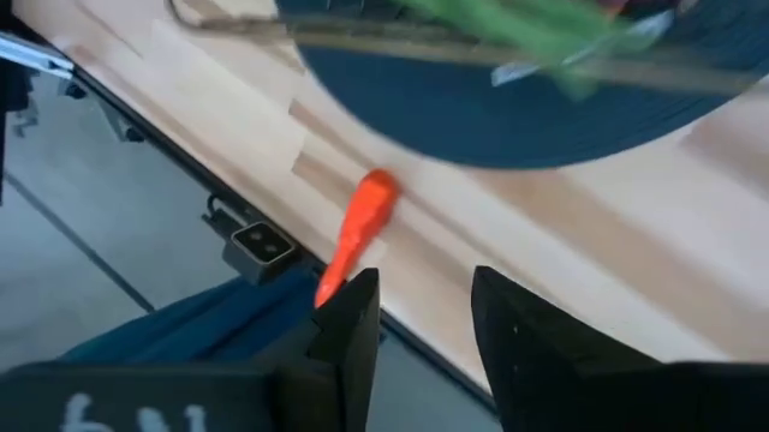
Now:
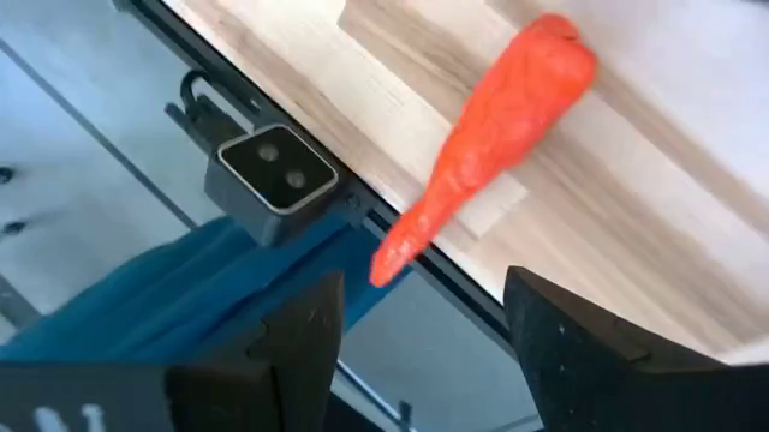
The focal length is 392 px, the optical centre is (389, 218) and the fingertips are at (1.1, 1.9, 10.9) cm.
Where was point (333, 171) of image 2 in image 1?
[290, 244]
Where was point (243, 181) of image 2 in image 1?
[244, 250]
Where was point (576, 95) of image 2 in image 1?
[387, 200]
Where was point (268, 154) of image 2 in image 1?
[256, 236]
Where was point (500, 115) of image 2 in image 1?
[364, 211]
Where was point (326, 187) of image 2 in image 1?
[288, 252]
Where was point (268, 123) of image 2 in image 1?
[255, 221]
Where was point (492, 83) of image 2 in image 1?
[353, 196]
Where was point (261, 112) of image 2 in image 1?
[251, 216]
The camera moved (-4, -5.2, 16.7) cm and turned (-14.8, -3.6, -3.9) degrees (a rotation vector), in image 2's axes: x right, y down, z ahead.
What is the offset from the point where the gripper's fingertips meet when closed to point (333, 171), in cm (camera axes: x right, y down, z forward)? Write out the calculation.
In image 1: (290, 244)
Lens distortion: small
With the camera's turn undone = (290, 244) rotated by (14.8, 3.6, 3.9) degrees = (316, 136)
Shift in y = 136 − 171 = -35 px
Pixels from centre = 136 − 218 = -82 px
Depth = (focal length × move down − pixels from centre × move ahead) / shift = (392 × (-5.2) − (-82) × 16.7) / (-35) = (-2038.4 − (-1369.4)) / (-35) = -669 / (-35) = 19.1 cm
Right of the camera = (x − centre x) × depth / focal length = (333 − 389) × 19.1 / 392 = -2.7 cm
Down from the camera = (y − centre y) × depth / focal length = (171 − 218) × 19.1 / 392 = -2.3 cm
From the fingertips = (right, down, depth) − fingertips = (-2.7, -2.3, 19.1) − (1.1, 1.9, 10.9) = (-3.8, -4.2, 8.2) cm
Is that point where the fingertips would close? no
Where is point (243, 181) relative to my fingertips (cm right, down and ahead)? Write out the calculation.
In image 1: (244, 250)
Lens distortion: small
With the camera's turn undone = (244, 250) rotated by (14.8, 3.6, 3.9) degrees = (271, 139)
Shift in y = 139 − 181 = -42 px
Pixels from centre = 139 − 218 = -79 px
Depth = (focal length × move down − pixels from centre × move ahead) / shift = (392 × (-5.2) − (-79) × 16.7) / (-42) = (-2038.4 − (-1319.3)) / (-42) = -719.1 / (-42) = 17.1 cm
Right of the camera = (x − centre x) × depth / focal length = (243 − 389) × 17.1 / 392 = -6.4 cm
Down from the camera = (y − centre y) × depth / focal length = (181 − 218) × 17.1 / 392 = -1.6 cm
From the fingertips = (right, down, depth) − fingertips = (-6.4, -1.6, 17.1) − (1.1, 1.9, 10.9) = (-7.5, -3.5, 6.2) cm
Is that point where the fingertips would close? no
